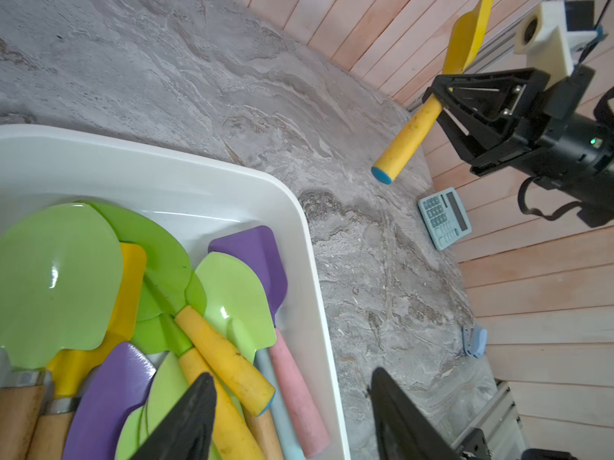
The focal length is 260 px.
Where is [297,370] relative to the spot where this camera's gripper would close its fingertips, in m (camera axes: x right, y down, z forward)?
(-0.004, 0.068, 0.138)

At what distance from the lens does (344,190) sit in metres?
0.444

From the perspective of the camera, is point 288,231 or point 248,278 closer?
point 248,278

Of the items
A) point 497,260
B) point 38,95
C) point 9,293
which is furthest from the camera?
point 497,260

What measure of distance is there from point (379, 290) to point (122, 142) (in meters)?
0.383

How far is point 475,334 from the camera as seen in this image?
0.542m

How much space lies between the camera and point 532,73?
234 millimetres

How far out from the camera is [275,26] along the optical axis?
1.498 ft

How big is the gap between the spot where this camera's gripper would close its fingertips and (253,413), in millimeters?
139

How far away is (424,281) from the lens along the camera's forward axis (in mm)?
528

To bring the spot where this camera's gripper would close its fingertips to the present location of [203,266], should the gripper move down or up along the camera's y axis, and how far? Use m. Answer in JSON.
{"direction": "up", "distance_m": 0.021}

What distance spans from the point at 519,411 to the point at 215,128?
0.853 m

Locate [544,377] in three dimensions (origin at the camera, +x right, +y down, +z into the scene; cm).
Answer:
(52.2, 30.6, 59.1)

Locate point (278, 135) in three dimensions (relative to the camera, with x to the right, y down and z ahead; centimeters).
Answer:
(-4.3, -12.8, 37.7)

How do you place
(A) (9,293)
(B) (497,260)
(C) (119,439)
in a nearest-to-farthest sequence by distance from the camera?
(A) (9,293) → (C) (119,439) → (B) (497,260)

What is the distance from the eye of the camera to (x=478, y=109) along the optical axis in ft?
0.841

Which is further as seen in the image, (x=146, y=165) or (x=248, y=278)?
(x=248, y=278)

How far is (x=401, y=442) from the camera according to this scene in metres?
0.068

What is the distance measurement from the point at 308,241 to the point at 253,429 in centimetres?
16.4

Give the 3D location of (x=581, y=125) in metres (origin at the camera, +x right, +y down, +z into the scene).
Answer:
(0.227, -0.081, 0.229)

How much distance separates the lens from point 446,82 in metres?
0.252

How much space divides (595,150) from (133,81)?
429 mm

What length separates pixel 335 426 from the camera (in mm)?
218

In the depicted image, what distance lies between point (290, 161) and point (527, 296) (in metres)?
0.622

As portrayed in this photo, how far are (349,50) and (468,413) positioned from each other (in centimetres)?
71.7

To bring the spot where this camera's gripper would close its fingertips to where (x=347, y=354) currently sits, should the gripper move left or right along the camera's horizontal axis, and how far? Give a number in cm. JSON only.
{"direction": "right", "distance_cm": 5.8}
